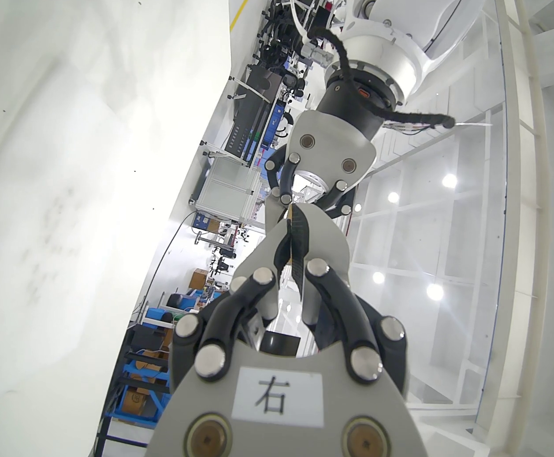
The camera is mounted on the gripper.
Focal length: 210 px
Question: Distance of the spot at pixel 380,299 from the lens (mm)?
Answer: 4078 millimetres

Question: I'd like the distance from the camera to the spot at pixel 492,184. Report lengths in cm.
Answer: 284.8 centimetres

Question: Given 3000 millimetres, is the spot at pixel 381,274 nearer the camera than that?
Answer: no

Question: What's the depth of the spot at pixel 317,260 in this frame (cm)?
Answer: 8.9 centimetres

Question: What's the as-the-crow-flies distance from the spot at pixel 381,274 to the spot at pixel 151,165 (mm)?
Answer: 4620 millimetres

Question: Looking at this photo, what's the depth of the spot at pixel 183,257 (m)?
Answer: 3.966 metres

